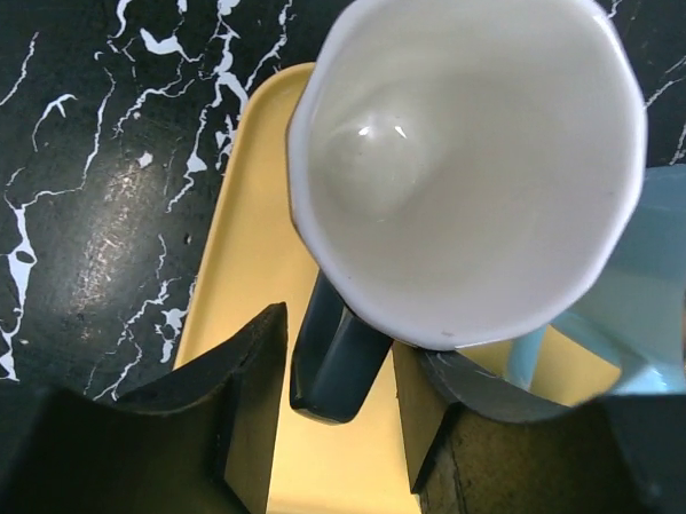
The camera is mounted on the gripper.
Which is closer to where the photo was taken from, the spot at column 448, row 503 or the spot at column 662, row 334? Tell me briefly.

Closer: the spot at column 448, row 503

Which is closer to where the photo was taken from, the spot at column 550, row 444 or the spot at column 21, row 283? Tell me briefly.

Closer: the spot at column 550, row 444

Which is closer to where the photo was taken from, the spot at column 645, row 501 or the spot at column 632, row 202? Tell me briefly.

Closer: the spot at column 645, row 501

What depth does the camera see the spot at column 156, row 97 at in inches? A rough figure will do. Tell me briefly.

7 inches from the camera.

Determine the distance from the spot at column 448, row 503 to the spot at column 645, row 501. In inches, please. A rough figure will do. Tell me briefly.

About 2 inches, straight-line.

